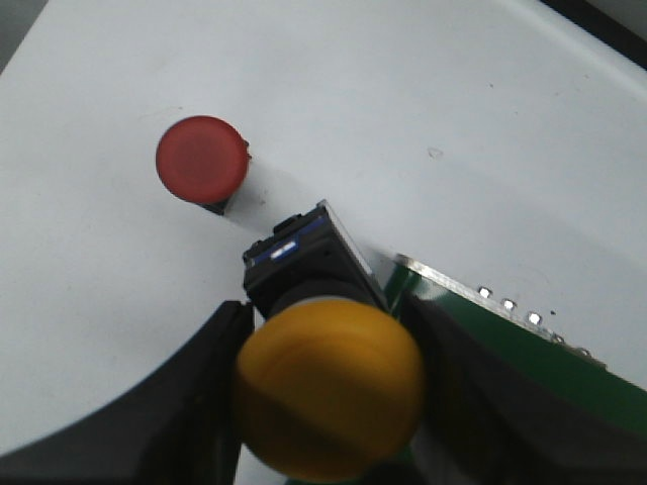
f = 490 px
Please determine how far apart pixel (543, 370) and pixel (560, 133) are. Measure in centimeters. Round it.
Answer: ~16 centimeters
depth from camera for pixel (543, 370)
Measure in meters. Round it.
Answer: Close to 0.23 meters.
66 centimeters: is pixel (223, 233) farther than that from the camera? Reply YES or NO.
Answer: NO.
